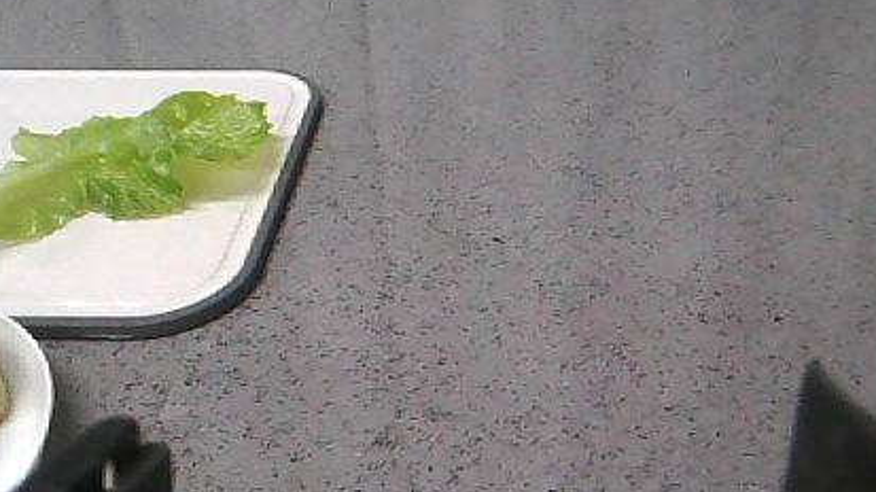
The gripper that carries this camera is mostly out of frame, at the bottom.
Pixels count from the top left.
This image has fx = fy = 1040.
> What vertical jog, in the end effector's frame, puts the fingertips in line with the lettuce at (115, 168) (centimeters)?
You'd move 9.2 cm down.
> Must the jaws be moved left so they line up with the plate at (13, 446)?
yes
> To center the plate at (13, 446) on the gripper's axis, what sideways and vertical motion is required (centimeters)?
Move 15.5 cm left and 13.6 cm down.
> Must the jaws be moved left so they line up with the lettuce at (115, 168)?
yes
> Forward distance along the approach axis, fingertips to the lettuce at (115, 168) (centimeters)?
Around 37.8 cm to go.
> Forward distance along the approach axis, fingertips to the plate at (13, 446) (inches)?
Roughly 8.2 in.
